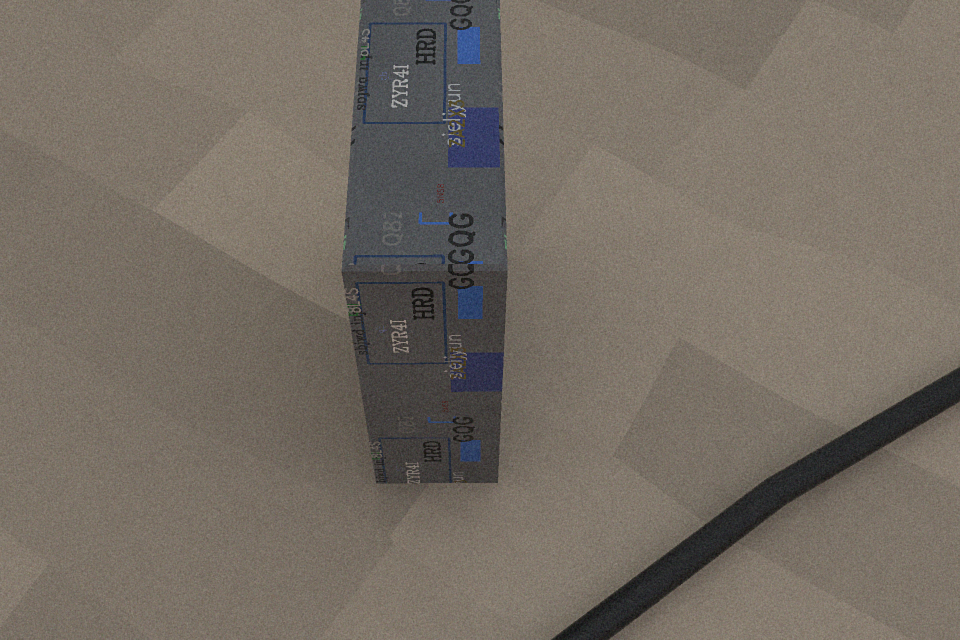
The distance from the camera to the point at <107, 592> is 9.2 inches.
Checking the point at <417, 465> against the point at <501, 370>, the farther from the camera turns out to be the point at <417, 465>.
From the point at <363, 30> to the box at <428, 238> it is 2.0 inches.
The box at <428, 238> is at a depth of 7.3 inches.
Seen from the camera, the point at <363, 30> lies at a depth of 8.3 inches.
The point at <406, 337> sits 7.8 inches from the camera.
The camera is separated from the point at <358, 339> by 7.8 inches.
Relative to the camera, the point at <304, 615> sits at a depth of 9.1 inches.
